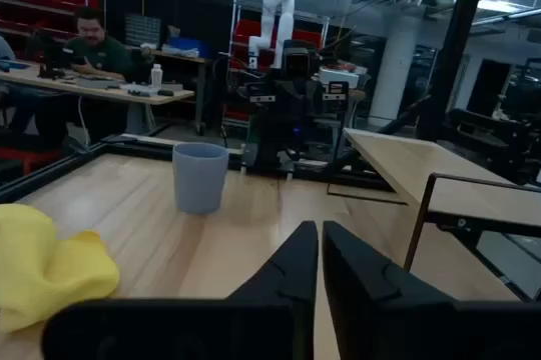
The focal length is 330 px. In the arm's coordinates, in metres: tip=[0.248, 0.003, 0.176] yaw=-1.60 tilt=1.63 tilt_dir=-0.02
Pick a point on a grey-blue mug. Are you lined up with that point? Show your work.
Grey-blue mug: at (199, 177)
Spot straight below the gripper: below the image
Error right in the image ≈ -0.141 m
Error up in the image ≈ 0.382 m
Image right, in the arm's axes = (cos(yaw), sin(yaw)) = (cos(-1.60), sin(-1.60)) = (-0.029, -1.000)
Image up, in the arm's axes = (-sin(yaw), cos(yaw)) = (1.000, -0.029)
Move = error right × image right + error up × image up = -0.141 × (-0.029, -1.000) + 0.382 × (1.000, -0.029) = (0.386, 0.130) m
Target = tip + move = (0.248, 0.003) + (0.386, 0.130) = (0.634, 0.133) m
Length of the move = √(0.386² + 0.130²) = 0.407 m
Lined up (within 0.02 m)? 0.407 ≥ 0.02, so no
